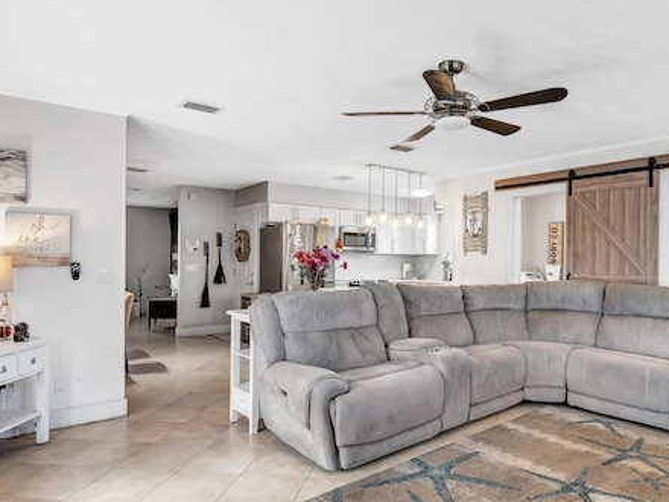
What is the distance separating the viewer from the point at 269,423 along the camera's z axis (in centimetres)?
349

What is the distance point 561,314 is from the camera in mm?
4669

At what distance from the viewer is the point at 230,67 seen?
314 cm

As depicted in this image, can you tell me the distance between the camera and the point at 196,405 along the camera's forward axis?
4.39 meters

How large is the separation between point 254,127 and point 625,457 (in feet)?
13.5

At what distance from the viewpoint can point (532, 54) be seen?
2.65 metres

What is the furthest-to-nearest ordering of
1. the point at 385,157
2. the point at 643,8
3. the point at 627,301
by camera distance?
the point at 385,157
the point at 627,301
the point at 643,8

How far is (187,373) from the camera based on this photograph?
5.61 metres

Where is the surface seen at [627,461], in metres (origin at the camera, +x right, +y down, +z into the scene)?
(2.00, 1.44, 2.90)

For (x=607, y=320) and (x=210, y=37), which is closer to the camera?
(x=210, y=37)

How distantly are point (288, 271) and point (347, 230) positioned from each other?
1.37 metres

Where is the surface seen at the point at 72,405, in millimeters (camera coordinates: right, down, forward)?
(-2076, 1240, 3926)

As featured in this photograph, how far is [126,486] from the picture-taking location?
112 inches

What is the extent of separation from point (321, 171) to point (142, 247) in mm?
6353

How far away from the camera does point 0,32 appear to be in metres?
2.80

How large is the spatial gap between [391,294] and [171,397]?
93.9 inches

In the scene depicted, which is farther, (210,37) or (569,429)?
(569,429)

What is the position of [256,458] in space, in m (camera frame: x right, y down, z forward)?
(-0.52, 1.41, 3.18)

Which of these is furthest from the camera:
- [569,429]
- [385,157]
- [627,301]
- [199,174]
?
[199,174]

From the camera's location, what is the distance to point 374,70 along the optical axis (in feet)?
9.97

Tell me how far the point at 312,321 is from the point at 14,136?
8.77 feet

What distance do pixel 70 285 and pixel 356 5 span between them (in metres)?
3.15

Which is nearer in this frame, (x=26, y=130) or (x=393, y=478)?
(x=393, y=478)
